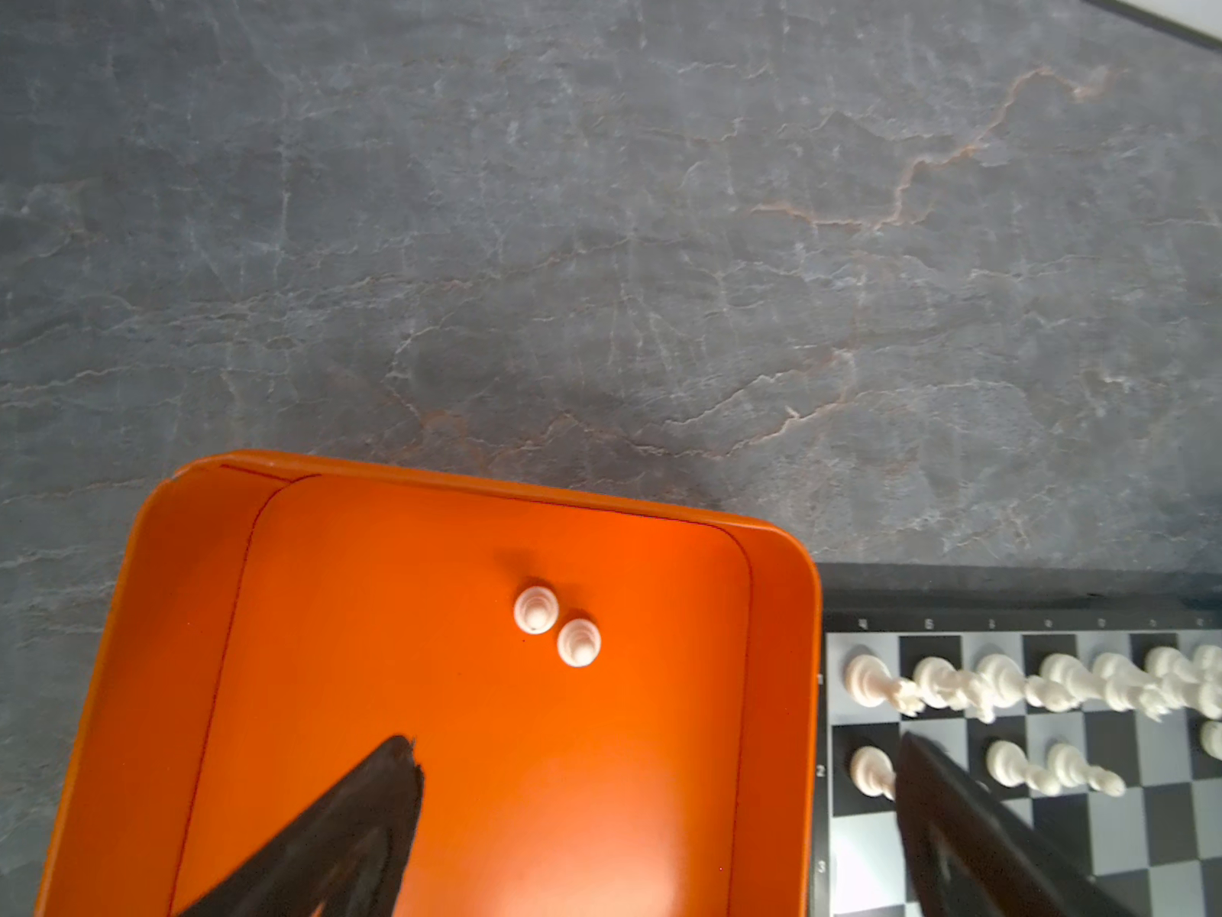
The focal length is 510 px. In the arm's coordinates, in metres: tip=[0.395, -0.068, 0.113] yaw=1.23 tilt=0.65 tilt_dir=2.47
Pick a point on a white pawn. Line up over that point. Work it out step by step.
White pawn: pixel (1068, 766)
Spot straight below the gripper: (592, 659)
Error right in the image ≈ 0.199 m
Error up in the image ≈ -0.049 m
Image right, in the arm's axes = (cos(yaw), sin(yaw)) = (cos(1.23), sin(1.23)) = (0.334, 0.942)
Image up, in the arm's axes = (-sin(yaw), cos(yaw)) = (-0.942, 0.334)
Move = error right × image right + error up × image up = 0.199 × (0.334, 0.942) + (-0.049) × (-0.942, 0.334) = (0.113, 0.171) m
New position = tip + move = (0.395, -0.068) + (0.113, 0.171) = (0.508, 0.103) m
Length of the move = √(0.113² + 0.171²) = 0.205 m
Lined up already (within 0.02 m)? 0.205 ≥ 0.02, so no
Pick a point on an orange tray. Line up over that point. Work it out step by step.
Orange tray: pixel (309, 628)
Spot straight below the gripper: (592, 659)
Error right in the image ≈ -0.094 m
Error up in the image ≈ 0.012 m
Image right, in the arm's axes = (cos(yaw), sin(yaw)) = (cos(1.23), sin(1.23)) = (0.334, 0.942)
Image up, in the arm's axes = (-sin(yaw), cos(yaw)) = (-0.942, 0.334)
Move = error right × image right + error up × image up = -0.094 × (0.334, 0.942) + 0.012 × (-0.942, 0.334) = (-0.043, -0.085) m
New position = tip + move = (0.395, -0.068) + (-0.043, -0.085) = (0.352, -0.153) m
Length of the move = √((-0.043)² + (-0.085)²) = 0.095 m
Lined up already (within 0.02 m)? 0.095 ≥ 0.02, so no
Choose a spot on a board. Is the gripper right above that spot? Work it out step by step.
Board: pixel (1191, 848)
Spot straight below the gripper: (592, 659)
Error right in the image ≈ 0.275 m
Error up in the image ≈ -0.092 m
Image right, in the arm's axes = (cos(yaw), sin(yaw)) = (cos(1.23), sin(1.23)) = (0.334, 0.942)
Image up, in the arm's axes = (-sin(yaw), cos(yaw)) = (-0.942, 0.334)
Move = error right × image right + error up × image up = 0.275 × (0.334, 0.942) + (-0.092) × (-0.942, 0.334) = (0.179, 0.228) m
New position = tip + move = (0.395, -0.068) + (0.179, 0.228) = (0.574, 0.160) m
Length of the move = √(0.179² + 0.228²) = 0.290 m
Lined up (within 0.02 m)? 0.290 ≥ 0.02, so no
